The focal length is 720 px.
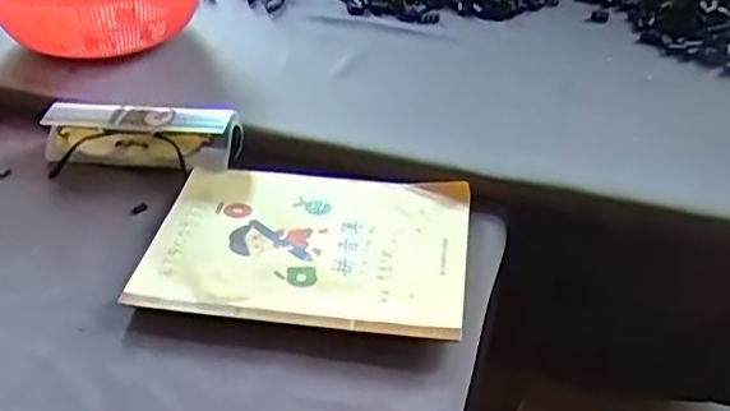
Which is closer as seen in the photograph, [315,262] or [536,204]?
[315,262]

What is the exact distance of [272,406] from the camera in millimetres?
395

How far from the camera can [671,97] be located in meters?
0.694

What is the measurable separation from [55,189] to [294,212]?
7.68 inches

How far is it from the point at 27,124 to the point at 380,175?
321 mm

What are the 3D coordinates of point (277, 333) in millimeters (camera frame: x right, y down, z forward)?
(-52, 77, 430)

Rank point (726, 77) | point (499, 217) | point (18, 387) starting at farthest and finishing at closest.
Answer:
point (726, 77)
point (499, 217)
point (18, 387)

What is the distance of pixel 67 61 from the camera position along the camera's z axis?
0.683 m

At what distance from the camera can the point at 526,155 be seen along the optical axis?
0.782m

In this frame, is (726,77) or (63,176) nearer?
(63,176)

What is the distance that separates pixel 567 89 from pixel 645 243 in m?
0.237

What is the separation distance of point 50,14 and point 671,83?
59.2 centimetres

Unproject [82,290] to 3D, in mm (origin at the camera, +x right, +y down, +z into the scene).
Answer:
(-182, 55, 462)

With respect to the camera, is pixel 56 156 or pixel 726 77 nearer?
pixel 56 156

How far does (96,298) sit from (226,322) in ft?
0.293

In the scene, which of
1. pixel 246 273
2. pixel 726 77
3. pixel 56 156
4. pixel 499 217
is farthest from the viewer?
pixel 726 77

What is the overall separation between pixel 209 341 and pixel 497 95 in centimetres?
43.3

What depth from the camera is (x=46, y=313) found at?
1.470ft

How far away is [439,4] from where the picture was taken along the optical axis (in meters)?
0.799

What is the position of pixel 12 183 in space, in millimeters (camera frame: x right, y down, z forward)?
(-276, -17, 562)

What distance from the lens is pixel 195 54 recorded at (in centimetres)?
72.0

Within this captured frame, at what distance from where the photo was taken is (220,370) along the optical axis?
41.2 cm

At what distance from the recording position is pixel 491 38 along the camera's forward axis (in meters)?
0.748
